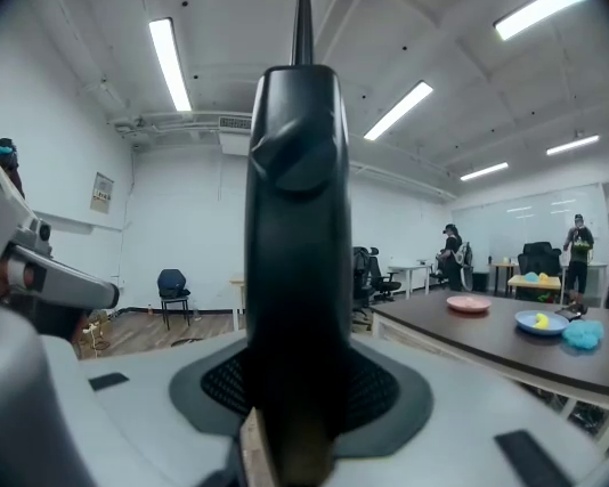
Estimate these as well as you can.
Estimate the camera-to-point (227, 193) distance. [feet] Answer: 9.5 feet
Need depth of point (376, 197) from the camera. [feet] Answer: 12.5 feet
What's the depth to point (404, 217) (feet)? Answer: 13.3 feet
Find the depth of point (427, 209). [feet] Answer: 14.4 feet
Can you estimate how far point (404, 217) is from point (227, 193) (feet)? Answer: 13.6 feet
